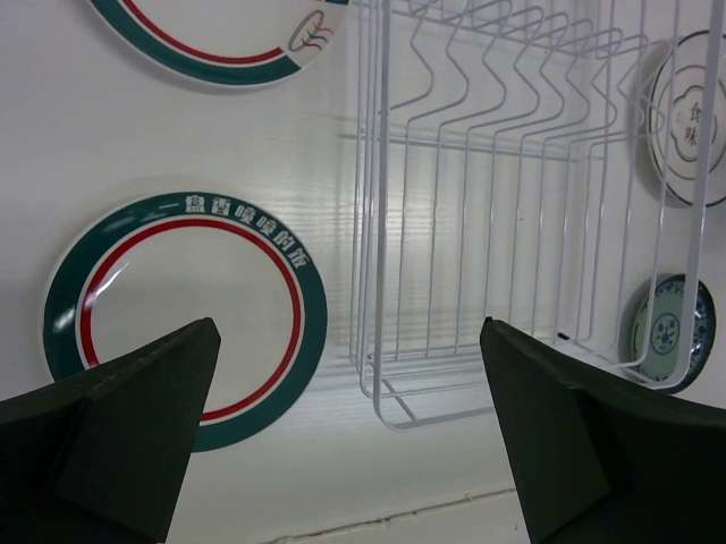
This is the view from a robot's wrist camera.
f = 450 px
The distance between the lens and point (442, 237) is 42.4 centimetres.
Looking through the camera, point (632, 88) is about 49.8 centimetres away.
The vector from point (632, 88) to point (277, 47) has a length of 40.2 centimetres.
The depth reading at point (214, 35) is 33.1 centimetres.
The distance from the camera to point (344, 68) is 37.3 centimetres.
